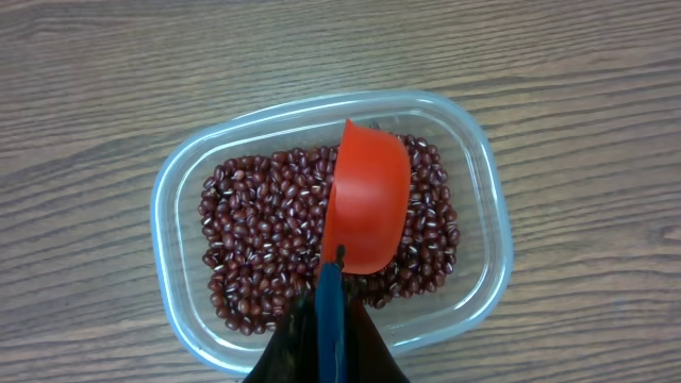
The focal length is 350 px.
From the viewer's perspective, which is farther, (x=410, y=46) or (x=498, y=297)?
(x=410, y=46)

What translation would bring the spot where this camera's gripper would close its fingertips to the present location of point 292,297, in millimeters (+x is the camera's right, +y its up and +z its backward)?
(-24, -22, -87)

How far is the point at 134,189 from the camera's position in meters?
0.226

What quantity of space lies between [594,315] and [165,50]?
0.335 m

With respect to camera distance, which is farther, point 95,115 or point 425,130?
point 95,115

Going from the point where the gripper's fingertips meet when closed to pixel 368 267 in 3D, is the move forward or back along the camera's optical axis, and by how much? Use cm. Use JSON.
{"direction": "forward", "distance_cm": 4.0}

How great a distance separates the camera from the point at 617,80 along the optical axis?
0.236 meters

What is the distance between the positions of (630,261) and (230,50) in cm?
30.2

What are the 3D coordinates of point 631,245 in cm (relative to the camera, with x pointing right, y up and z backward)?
(19.6, -3.7, -22.8)

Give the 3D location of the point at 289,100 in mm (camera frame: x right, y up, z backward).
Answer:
(-32, 60, -231)

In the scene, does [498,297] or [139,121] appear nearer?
[498,297]

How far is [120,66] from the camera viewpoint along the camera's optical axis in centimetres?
23.1

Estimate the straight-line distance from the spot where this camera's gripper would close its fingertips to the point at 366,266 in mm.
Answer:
42

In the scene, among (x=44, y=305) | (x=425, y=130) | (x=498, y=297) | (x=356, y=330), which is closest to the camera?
(x=356, y=330)

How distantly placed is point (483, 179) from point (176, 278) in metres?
0.146

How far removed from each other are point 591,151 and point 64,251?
0.356 metres

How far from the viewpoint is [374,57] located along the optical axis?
0.768 feet

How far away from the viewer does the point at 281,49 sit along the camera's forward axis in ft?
0.765

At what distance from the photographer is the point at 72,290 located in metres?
0.221

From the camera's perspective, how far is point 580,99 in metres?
0.235

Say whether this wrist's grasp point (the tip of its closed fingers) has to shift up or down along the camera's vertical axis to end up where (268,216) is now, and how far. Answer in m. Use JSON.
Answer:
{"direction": "up", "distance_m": 0.021}

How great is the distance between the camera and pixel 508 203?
0.229 meters

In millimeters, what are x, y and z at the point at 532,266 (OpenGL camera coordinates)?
(128, -51, -227)

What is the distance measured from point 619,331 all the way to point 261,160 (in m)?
0.253

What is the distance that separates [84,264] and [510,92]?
305mm

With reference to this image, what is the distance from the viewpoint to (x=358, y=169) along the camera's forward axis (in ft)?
0.423

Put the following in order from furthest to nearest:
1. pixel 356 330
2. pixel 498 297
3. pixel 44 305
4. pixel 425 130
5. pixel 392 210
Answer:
pixel 44 305
pixel 425 130
pixel 498 297
pixel 392 210
pixel 356 330
